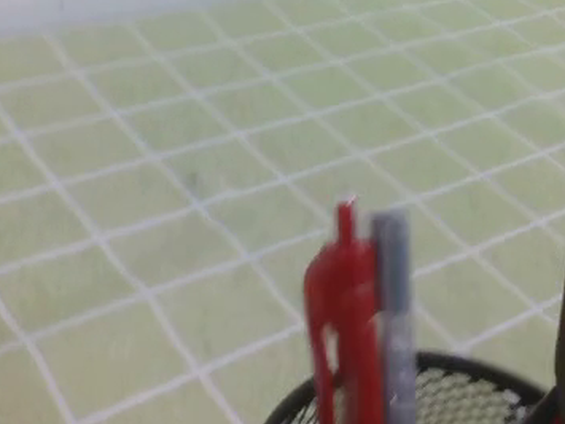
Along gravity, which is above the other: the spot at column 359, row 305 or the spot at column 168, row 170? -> The spot at column 359, row 305.
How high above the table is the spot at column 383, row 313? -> About 12.7 centimetres.
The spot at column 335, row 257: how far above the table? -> About 13.7 centimetres.
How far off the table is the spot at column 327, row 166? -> About 0.0 centimetres.
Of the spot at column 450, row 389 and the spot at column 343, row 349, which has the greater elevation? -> The spot at column 343, row 349.
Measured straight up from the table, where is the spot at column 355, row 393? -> About 11.3 centimetres.
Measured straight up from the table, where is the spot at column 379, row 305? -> About 12.8 centimetres.
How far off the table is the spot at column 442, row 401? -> About 9.4 centimetres.
